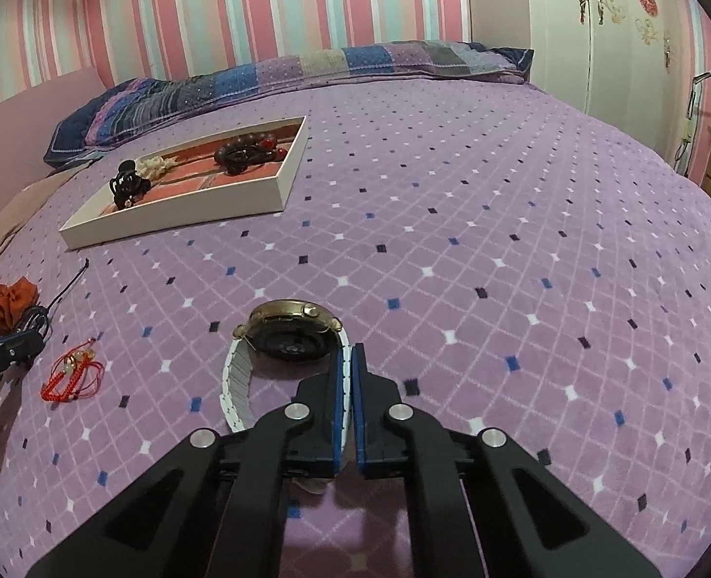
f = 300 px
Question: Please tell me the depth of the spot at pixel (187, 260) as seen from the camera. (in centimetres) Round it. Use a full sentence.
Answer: The spot at pixel (187, 260) appears at a camera distance of 22 cm.

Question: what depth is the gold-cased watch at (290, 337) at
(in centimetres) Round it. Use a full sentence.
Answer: From the lens, the gold-cased watch at (290, 337) is about 12 cm away.

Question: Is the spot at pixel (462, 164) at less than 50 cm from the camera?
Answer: Yes

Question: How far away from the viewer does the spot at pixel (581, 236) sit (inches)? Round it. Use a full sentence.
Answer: Measured from the camera, the spot at pixel (581, 236) is 8 in away.

